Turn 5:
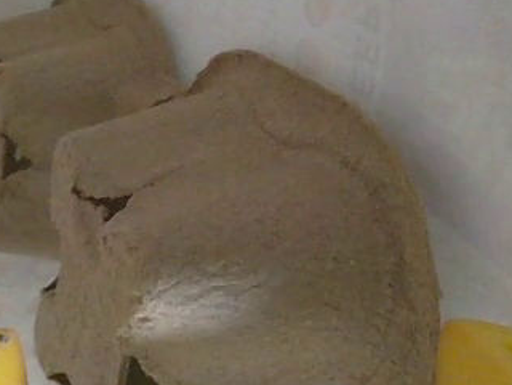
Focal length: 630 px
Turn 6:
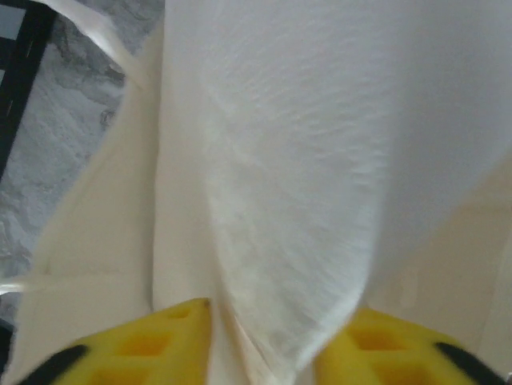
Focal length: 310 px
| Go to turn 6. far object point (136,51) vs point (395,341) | point (136,51) |
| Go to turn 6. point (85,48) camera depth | 410 mm |
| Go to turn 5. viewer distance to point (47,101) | 86 mm |
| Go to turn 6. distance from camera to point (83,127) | 396 mm |
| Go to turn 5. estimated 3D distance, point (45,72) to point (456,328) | 68 mm |
